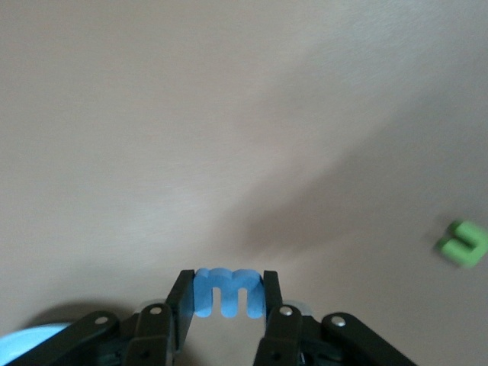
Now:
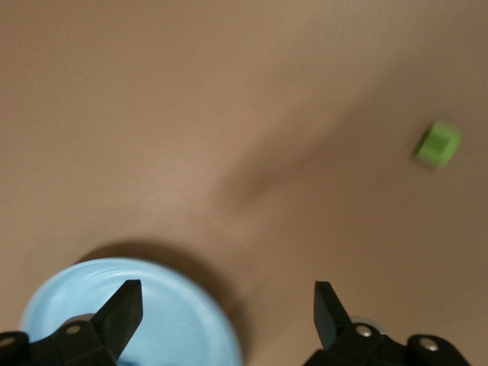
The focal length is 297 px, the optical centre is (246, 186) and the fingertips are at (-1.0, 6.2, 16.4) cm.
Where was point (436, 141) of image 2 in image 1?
[462, 239]
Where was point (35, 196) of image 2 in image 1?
out of view
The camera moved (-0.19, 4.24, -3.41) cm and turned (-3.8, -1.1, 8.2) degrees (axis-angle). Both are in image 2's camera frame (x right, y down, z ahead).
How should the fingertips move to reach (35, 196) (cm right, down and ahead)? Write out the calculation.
Match in image 1: out of view, so can't triangulate
Estimated depth ≈ 26.5 cm
Right of the camera ≈ -19.1 cm
Down from the camera ≈ 0.9 cm
From the fingertips = (right, down, depth) - fingertips = (-19.1, 0.9, 26.5) - (-1.0, 6.2, 16.4) = (-18.1, -5.3, 10.1) cm
Would closing now pinch that exact spot? no
